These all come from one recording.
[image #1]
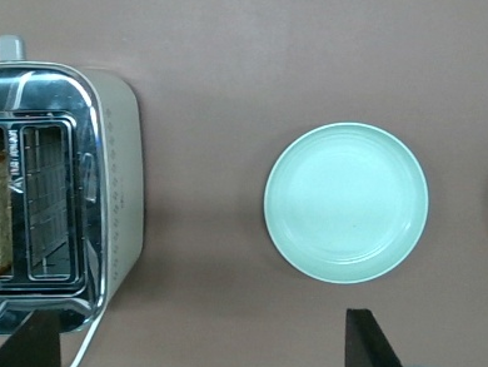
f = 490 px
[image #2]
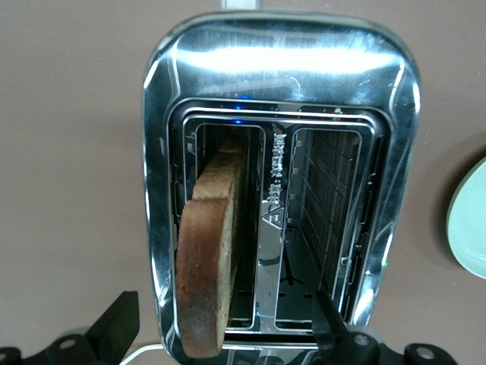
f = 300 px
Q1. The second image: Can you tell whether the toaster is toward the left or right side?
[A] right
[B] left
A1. A

